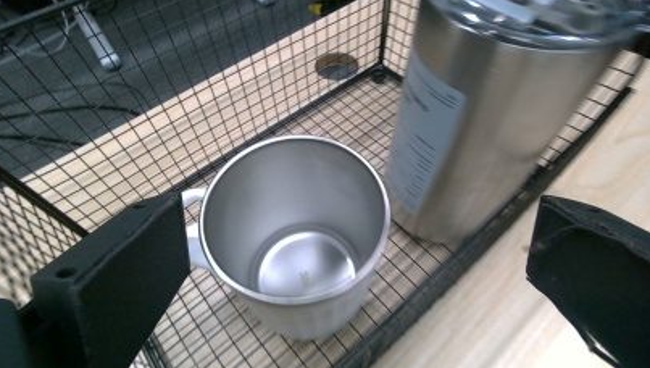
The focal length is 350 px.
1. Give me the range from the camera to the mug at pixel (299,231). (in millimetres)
The depth is 264 mm.
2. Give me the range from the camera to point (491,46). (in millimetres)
The depth is 127 mm.
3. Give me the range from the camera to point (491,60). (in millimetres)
The depth is 131 mm.
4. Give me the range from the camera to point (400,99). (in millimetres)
The depth is 202 mm.
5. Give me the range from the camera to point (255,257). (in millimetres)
The depth is 248 mm.
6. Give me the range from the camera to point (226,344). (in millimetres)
The depth is 231 mm.
